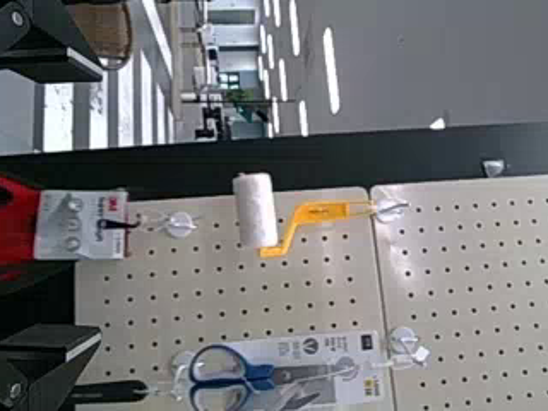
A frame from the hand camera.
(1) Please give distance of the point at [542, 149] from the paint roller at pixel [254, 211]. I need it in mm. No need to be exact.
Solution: Roughly 499mm
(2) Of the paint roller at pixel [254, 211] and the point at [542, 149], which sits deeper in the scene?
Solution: The point at [542, 149]
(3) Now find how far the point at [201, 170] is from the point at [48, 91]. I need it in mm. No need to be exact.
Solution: Roughly 2519mm
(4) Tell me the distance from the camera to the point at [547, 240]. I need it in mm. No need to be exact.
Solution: Roughly 533mm
